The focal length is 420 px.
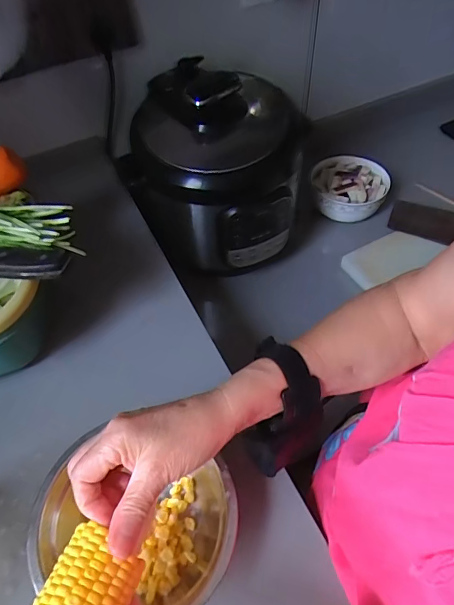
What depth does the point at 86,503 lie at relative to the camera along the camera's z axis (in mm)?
274

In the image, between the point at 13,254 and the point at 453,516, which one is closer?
the point at 453,516

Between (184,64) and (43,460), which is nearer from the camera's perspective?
(43,460)

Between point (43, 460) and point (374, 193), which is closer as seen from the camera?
point (43, 460)

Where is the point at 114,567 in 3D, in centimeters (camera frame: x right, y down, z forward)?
(-6.9, 16.3, 25.9)

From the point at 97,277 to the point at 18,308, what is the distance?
0.951ft

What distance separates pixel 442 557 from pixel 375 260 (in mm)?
618

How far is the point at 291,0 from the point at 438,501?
0.79 meters

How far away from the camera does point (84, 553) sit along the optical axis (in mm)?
260

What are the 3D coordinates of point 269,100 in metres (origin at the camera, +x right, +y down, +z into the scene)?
(0.066, -0.317, 0.656)

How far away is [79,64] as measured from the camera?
667 mm

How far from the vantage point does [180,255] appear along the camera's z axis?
2.371 ft

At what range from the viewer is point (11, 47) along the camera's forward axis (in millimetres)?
593

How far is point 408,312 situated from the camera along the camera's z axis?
13.95 inches

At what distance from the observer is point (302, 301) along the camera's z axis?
2.501 ft

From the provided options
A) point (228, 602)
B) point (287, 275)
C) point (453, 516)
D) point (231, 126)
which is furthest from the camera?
point (287, 275)

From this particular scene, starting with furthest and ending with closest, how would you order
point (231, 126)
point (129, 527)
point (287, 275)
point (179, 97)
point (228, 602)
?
point (287, 275)
point (231, 126)
point (179, 97)
point (228, 602)
point (129, 527)

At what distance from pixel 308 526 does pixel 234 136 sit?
0.56m

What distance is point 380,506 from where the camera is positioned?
28.0cm

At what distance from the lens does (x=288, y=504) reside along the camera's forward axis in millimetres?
404

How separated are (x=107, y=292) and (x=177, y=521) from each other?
0.39 metres

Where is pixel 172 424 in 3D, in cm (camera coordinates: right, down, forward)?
(-3.7, 8.2, 28.3)

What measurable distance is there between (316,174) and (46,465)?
69.4cm
